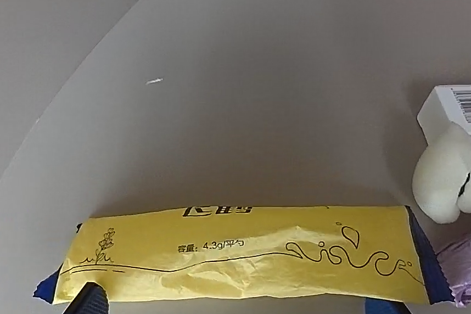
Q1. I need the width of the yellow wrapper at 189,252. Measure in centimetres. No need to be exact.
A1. 3 centimetres

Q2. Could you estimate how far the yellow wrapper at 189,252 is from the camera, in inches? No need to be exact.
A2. 4 inches

